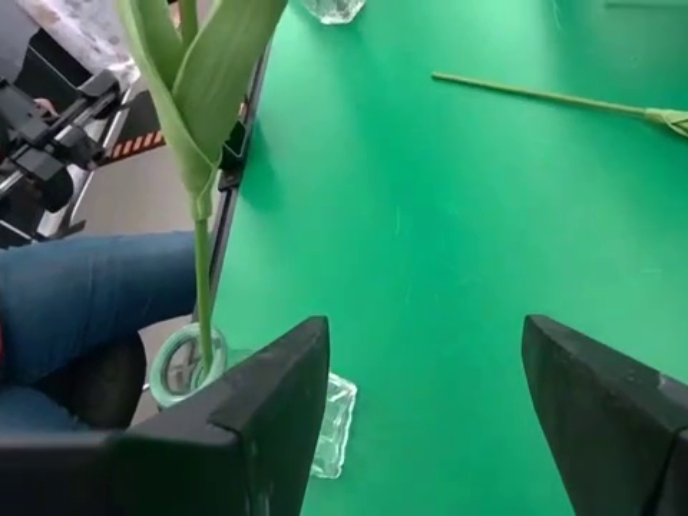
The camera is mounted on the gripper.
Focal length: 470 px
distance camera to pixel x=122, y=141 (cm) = 240.1
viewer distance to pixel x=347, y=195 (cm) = 36.9
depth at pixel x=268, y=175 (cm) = 42.5
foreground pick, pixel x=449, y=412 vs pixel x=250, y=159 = pixel x=449, y=412
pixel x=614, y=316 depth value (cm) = 23.4
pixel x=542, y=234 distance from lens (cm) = 27.6
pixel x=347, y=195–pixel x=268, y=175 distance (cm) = 9.3
